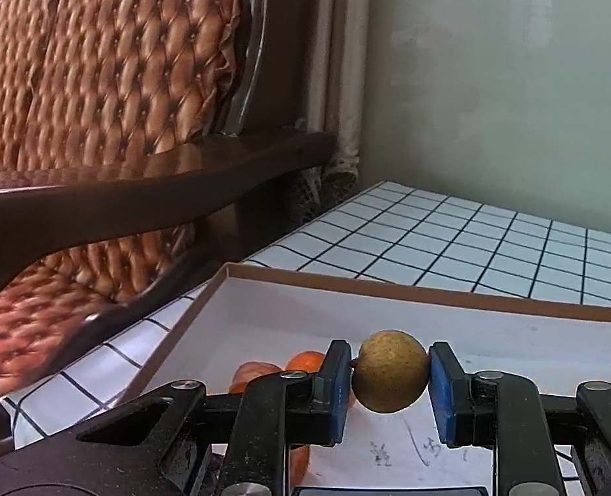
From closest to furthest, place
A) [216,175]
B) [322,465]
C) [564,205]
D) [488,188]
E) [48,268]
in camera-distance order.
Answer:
[322,465]
[216,175]
[564,205]
[488,188]
[48,268]

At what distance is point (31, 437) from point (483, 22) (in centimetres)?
66.1

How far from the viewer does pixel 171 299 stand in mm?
554

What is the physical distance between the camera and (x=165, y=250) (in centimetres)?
61.0

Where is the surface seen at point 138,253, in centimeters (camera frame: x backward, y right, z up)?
(-64.0, -22.8, -0.9)

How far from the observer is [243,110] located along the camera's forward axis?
57.5cm

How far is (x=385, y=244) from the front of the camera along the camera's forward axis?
48.9 cm

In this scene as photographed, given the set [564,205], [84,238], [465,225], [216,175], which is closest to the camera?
[84,238]

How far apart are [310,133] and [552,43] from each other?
343 mm

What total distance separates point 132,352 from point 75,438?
0.248 metres

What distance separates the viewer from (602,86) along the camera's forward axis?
0.516m

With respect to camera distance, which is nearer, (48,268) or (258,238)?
(258,238)

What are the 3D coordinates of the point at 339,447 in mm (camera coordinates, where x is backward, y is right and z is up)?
(-239, 15, -103)

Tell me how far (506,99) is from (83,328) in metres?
0.587

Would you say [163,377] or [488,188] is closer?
[163,377]

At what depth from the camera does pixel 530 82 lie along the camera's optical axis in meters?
0.568

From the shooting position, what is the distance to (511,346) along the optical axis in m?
0.297

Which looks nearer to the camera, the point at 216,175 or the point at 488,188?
the point at 216,175

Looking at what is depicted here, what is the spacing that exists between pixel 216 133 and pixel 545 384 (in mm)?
468

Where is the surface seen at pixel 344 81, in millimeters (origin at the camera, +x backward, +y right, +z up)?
(-667, 51, 235)

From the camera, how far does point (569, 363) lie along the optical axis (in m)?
0.288

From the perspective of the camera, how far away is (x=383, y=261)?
1.489 feet

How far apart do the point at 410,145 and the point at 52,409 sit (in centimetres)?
58.3
